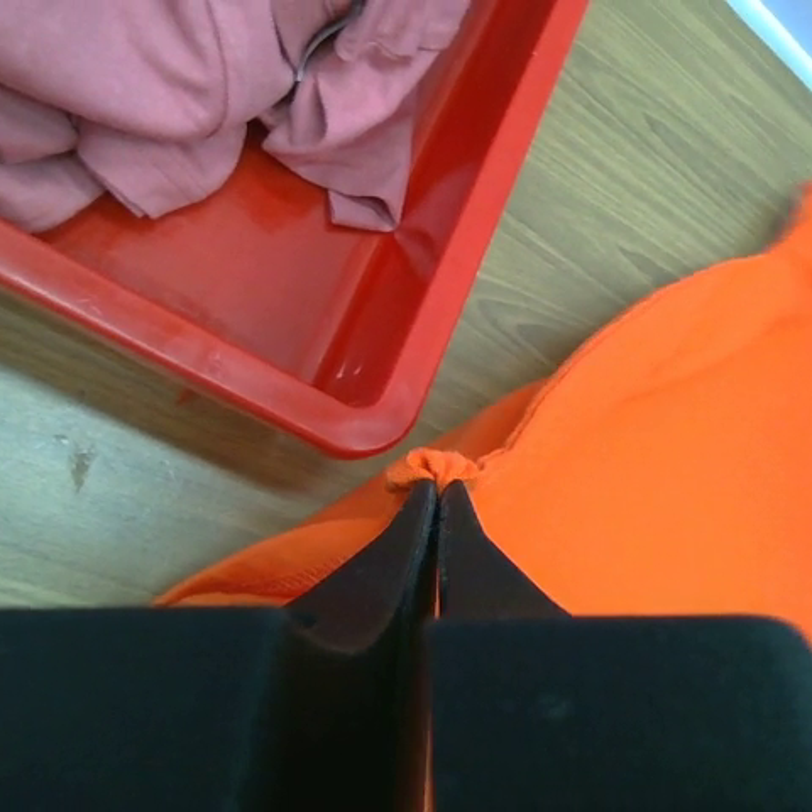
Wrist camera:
Straight-line range from the fingertips to the pink cloth near [161, 83]: 0.15 m.
The TCP must translate sideways to align with the bright orange t-shirt near [755, 449], by 0.17 m to the right.
The range from the camera to the bright orange t-shirt near [755, 449] is 0.38 m.
